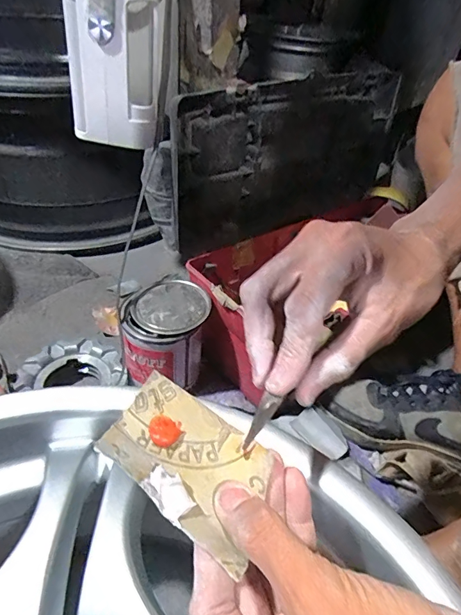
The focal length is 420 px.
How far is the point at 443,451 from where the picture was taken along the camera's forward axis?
51.8 centimetres

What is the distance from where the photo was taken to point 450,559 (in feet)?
0.69

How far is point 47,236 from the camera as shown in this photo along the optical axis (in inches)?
31.41

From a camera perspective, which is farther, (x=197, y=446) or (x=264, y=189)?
(x=264, y=189)

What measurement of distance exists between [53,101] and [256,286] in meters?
0.57

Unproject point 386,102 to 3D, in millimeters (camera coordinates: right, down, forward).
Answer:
(251, -330, 683)

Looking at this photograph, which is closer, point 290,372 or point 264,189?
point 290,372

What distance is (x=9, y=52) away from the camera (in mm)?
604

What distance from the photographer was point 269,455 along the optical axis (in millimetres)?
203

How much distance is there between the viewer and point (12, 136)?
688 mm

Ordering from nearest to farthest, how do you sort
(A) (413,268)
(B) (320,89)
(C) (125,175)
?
(A) (413,268), (B) (320,89), (C) (125,175)

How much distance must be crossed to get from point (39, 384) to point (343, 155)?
0.58 metres

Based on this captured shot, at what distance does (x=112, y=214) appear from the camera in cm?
81.0

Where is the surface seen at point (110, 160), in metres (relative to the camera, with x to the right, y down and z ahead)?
(-0.211, -0.258, 0.746)

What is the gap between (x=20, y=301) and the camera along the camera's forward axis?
0.70m

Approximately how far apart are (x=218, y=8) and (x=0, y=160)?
0.46 m

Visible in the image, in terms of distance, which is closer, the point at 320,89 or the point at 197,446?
the point at 197,446

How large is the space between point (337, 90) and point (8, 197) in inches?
23.05

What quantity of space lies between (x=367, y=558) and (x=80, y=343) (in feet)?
1.50

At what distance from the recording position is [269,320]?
0.801ft

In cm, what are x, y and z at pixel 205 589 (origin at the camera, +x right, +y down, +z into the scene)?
(-1.1, 12.1, 18.1)

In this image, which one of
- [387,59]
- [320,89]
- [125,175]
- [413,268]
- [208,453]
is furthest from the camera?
[387,59]

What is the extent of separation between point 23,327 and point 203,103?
43.1cm
